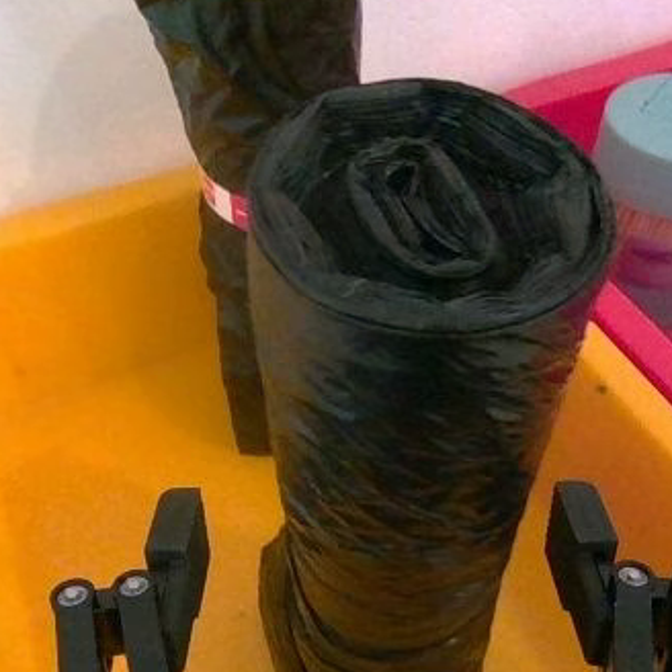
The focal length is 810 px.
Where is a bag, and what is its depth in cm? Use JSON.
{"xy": [427, 347], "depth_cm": 8.2}
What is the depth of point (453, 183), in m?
0.095
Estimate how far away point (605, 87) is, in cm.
28.3
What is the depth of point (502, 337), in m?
0.082
